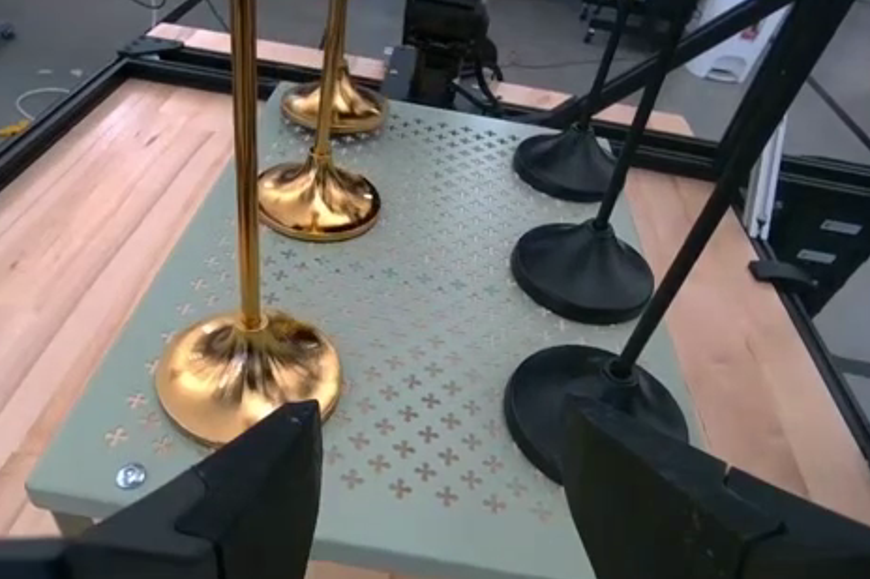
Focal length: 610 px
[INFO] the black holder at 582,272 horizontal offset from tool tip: 8 cm right
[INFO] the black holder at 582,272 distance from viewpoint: 28 cm
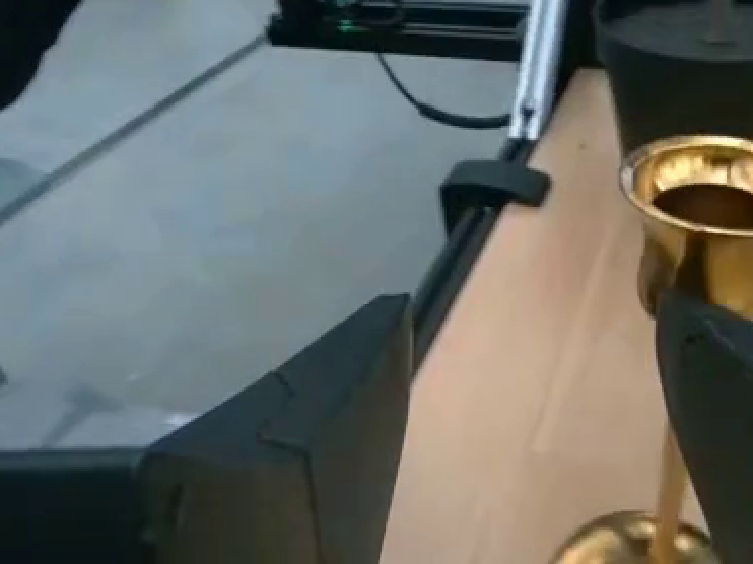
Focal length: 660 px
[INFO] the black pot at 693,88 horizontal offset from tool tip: 8 cm right
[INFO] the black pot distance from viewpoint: 29 cm
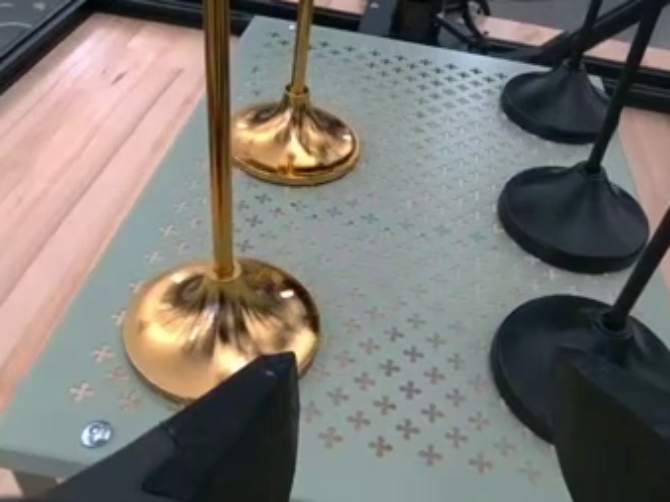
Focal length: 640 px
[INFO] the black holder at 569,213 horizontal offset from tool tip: 8 cm right
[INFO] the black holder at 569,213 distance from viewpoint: 29 cm
